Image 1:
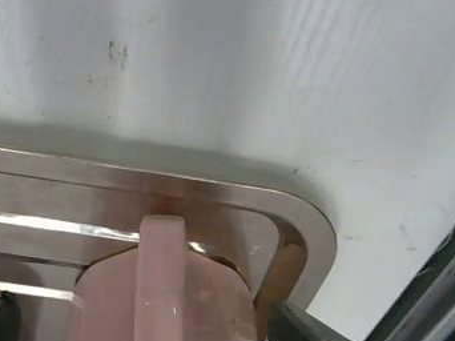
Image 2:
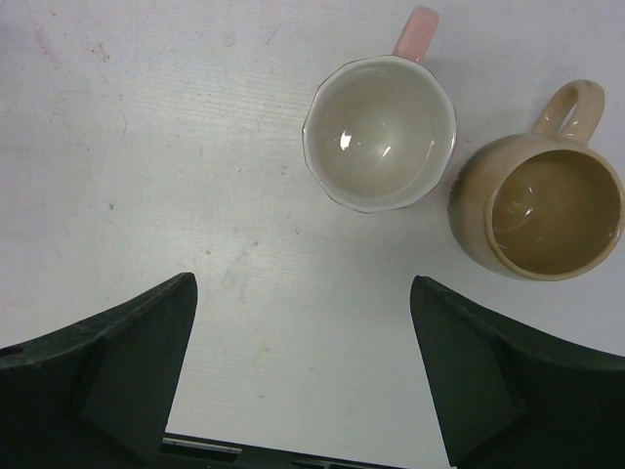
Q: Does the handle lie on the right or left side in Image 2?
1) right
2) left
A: 1
